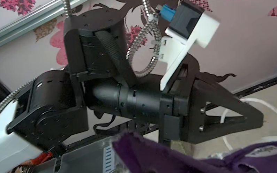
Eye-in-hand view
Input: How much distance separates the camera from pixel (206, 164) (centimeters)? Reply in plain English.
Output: The depth is 11.0 centimetres.
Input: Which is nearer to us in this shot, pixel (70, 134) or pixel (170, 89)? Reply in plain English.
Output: It's pixel (170, 89).
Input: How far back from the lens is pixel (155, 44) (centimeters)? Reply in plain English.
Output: Maybe 26.7 centimetres.
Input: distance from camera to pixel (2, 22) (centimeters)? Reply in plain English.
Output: Roughly 55.3 centimetres from the viewpoint.
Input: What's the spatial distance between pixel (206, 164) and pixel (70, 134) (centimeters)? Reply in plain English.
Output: Approximately 21.6 centimetres.
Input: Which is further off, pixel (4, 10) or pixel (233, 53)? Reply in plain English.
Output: The more distant is pixel (233, 53).
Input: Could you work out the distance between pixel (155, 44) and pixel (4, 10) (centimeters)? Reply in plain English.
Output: ~44.4 centimetres
